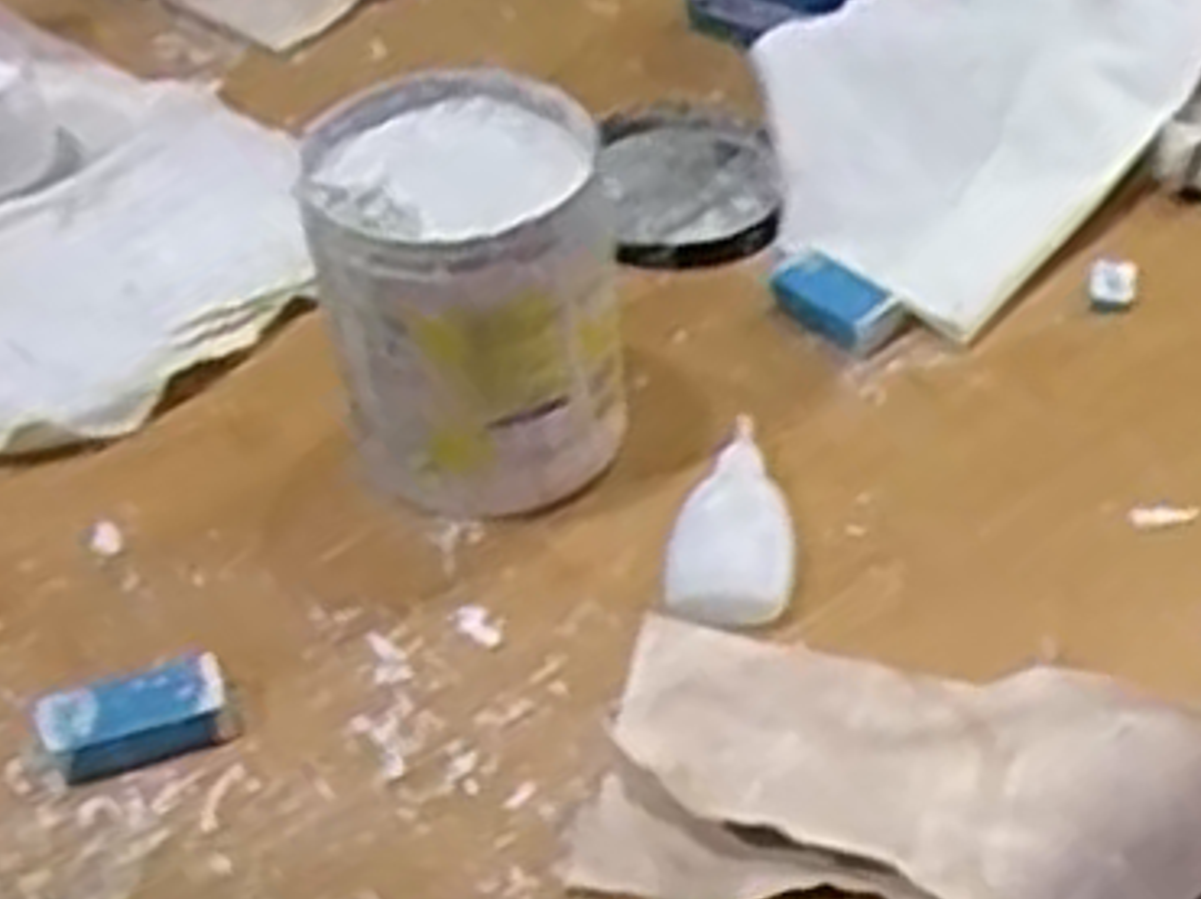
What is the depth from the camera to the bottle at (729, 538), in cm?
68.7
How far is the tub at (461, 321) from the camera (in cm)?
69.2
